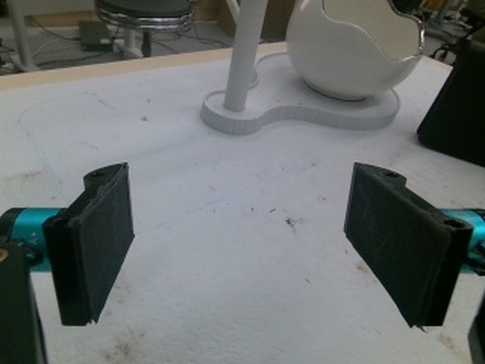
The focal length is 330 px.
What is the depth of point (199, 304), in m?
0.168
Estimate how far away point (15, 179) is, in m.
0.216
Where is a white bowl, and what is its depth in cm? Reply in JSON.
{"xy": [353, 41], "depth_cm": 28.7}
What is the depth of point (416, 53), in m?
0.326
